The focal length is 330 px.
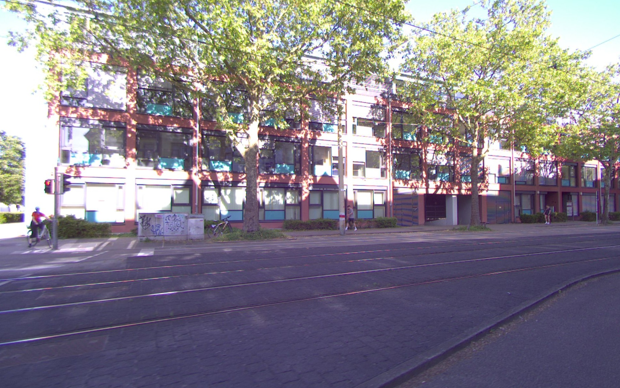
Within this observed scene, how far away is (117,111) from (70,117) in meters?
2.39

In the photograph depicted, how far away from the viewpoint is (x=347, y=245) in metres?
11.7

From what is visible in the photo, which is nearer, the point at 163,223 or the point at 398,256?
the point at 398,256

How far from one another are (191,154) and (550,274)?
779 inches

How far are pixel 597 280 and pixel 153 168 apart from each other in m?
20.9

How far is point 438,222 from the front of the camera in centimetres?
2799

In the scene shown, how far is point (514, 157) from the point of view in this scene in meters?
33.8

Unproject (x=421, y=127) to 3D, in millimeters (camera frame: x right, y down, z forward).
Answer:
(9708, -5606, 28944)

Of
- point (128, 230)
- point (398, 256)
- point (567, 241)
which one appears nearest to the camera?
point (398, 256)

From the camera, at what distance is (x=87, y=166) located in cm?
1915

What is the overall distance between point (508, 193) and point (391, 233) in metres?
20.4

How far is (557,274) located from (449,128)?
1035 inches

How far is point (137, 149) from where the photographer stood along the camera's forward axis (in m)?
23.7

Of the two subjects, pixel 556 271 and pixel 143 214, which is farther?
pixel 143 214

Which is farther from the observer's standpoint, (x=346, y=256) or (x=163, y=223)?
(x=163, y=223)

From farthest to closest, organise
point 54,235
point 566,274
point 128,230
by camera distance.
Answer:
point 128,230 > point 54,235 > point 566,274

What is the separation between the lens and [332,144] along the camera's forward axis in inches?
1003

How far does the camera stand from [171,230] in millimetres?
16960

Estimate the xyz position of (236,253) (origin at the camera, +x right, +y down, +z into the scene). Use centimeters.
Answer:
(-217, 170, 995)

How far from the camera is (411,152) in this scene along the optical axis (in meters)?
30.3

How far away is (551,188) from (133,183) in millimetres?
40724

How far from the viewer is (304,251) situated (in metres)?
10.3

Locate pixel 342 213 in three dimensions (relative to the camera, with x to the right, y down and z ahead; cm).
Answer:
(207, 119, 2079)
